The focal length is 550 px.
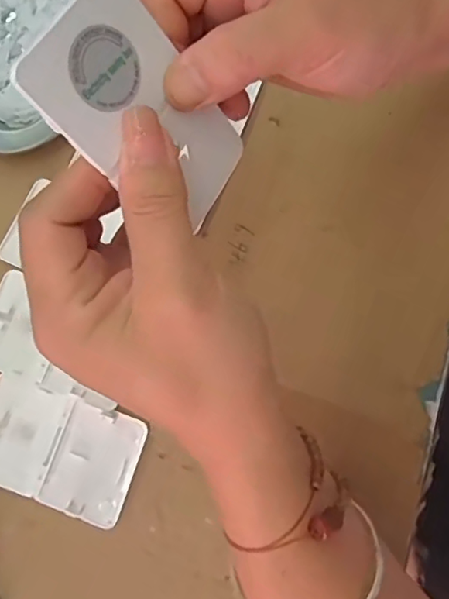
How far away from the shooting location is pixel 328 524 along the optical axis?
210 millimetres

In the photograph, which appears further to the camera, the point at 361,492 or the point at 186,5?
the point at 361,492

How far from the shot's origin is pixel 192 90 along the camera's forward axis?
0.581 feet

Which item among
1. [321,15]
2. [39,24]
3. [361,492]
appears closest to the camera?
[321,15]

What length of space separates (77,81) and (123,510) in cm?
21.8

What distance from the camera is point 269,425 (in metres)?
0.195

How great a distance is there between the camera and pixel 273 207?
30.8cm

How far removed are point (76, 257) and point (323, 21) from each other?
11.1 cm

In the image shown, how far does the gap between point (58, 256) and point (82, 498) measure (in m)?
0.171

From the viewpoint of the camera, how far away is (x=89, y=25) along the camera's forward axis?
157mm

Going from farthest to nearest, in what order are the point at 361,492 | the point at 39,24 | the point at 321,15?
the point at 39,24 > the point at 361,492 > the point at 321,15

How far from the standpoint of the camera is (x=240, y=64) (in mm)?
170

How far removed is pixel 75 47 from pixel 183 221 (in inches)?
2.42

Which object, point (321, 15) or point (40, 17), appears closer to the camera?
point (321, 15)

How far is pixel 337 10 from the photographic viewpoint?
17.1cm

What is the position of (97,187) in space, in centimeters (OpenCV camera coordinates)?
(-4.1, -3.6, 17.4)

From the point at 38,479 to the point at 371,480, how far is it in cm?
16.7

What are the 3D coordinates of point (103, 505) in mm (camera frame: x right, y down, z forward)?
(-61, 100, 294)

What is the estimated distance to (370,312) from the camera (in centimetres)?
30.5

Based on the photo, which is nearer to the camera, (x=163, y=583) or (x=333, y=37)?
(x=333, y=37)

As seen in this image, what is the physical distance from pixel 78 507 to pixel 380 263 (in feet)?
0.658

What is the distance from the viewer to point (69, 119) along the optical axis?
160mm

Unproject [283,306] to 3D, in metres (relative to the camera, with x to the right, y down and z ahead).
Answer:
(0.032, 0.002, 0.307)
